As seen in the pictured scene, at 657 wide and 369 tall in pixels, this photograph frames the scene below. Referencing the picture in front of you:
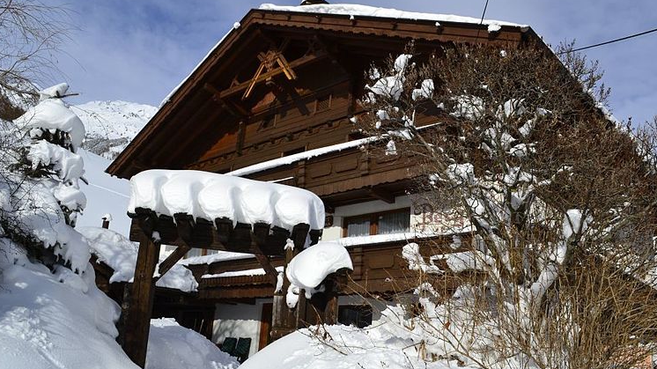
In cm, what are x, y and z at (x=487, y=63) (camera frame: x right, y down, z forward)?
(251, -191, 933)

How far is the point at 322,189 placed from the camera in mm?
13392

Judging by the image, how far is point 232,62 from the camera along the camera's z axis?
54.5 feet

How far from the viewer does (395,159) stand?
12.0m

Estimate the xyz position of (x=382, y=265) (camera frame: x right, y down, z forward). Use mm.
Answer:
(1054, 1576, 11480)

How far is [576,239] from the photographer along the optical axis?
5708mm

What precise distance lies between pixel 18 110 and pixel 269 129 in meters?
11.2

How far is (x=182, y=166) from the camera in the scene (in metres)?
19.4

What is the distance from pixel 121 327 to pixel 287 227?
261 centimetres

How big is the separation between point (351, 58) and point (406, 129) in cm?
535

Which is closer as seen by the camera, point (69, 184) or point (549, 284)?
point (549, 284)

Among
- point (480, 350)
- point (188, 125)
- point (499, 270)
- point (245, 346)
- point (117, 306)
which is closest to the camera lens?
point (480, 350)

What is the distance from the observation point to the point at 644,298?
454 cm

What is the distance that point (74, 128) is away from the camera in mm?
9743

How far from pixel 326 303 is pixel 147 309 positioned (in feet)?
8.84

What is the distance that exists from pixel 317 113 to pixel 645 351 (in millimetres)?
11900

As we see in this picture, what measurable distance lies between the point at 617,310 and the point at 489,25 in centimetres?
720

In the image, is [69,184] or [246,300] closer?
[69,184]

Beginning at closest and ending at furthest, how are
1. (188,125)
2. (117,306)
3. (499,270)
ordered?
1. (499,270)
2. (117,306)
3. (188,125)

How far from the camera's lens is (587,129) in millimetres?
8694

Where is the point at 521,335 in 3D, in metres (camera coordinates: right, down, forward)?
(1.38, 1.08, 4.20)

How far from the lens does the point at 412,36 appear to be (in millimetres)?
11726

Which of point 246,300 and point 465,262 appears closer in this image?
point 465,262
